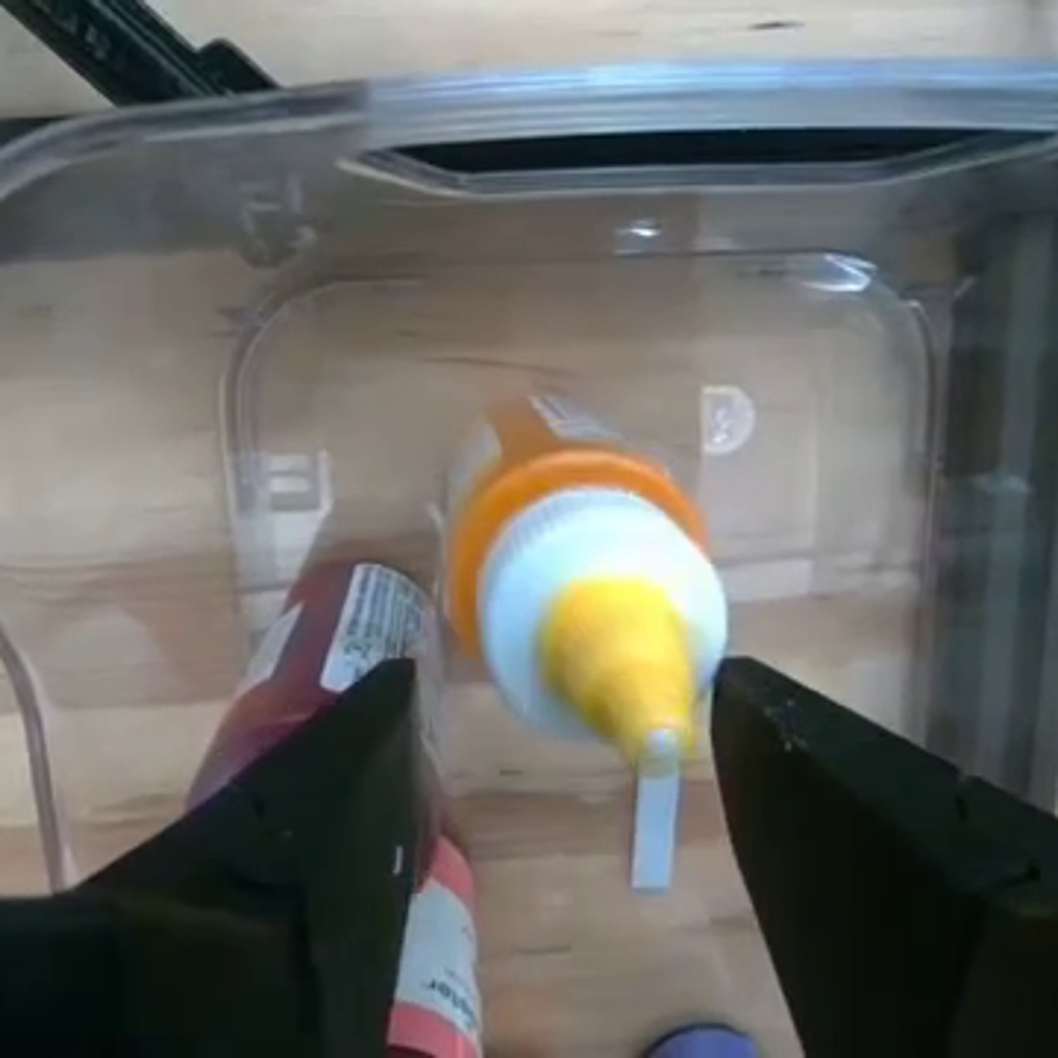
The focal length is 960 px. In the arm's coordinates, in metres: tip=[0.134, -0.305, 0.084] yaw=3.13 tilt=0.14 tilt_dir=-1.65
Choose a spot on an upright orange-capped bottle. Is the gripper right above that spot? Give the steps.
Upright orange-capped bottle: at (583, 601)
Spot straight below the gripper: (585, 693)
Error right in the picture ≈ -0.001 m
Error up in the picture ≈ 0.013 m
Picture right, in the arm's axes = (cos(yaw), sin(yaw)) = (cos(3.13), sin(3.13)) = (-1.000, 0.012)
Picture up, in the arm's axes = (-sin(yaw), cos(yaw)) = (-0.012, -1.000)
Move = error right · picture right + error up · picture up = -0.001 · (-1.000, 0.012) + 0.013 · (-0.012, -1.000) = (0.001, -0.013) m
Goal = tip + move = (0.134, -0.305) + (0.001, -0.013) = (0.135, -0.318) m
Length of the move = √(0.001² + (-0.013)²) = 0.013 m
Lined up (within 0.02 m)? 0.013 < 0.02, so yes
